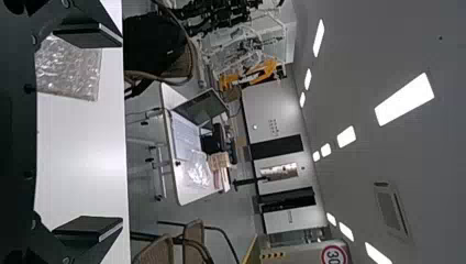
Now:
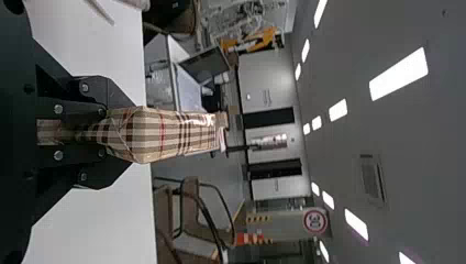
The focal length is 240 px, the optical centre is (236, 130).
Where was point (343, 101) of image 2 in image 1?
[350, 128]
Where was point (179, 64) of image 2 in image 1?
[174, 110]
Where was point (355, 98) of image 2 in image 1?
[362, 124]
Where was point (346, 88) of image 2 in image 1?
[352, 115]
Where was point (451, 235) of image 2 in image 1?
out of view
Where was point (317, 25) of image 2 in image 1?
[316, 56]
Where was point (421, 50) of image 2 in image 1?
[423, 75]
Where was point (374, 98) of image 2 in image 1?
[381, 123]
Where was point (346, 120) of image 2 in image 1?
[356, 147]
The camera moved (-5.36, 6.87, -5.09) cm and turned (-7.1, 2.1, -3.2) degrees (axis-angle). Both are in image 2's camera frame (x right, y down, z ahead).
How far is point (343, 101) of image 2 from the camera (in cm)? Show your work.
In image 1: (350, 128)
Lens distortion: small
With the camera's turn undone = (350, 128) rotated by (7.1, -2.1, 3.2) degrees = (341, 104)
Disparity in y = 104 - 101 = 3 px, too small to triangulate
Depth by eye ≈ 479.6 cm
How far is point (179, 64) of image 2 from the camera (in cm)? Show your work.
In image 1: (174, 110)
Lens distortion: small
With the camera's turn undone = (174, 110) rotated by (7.1, -2.1, 3.2) degrees = (165, 75)
Disparity in x = 165 - 179 = -14 px
Pixels from centre = 165 - 236 = -71 px
Depth = (focal length · move right - pixels from centre · move ahead) / disparity = (240 · (-5.36) - (-71) · (-5.09)) / (-14) = (-1286.4 - 361.39) / (-14) = -1647.79 / (-14) = 117.7 cm
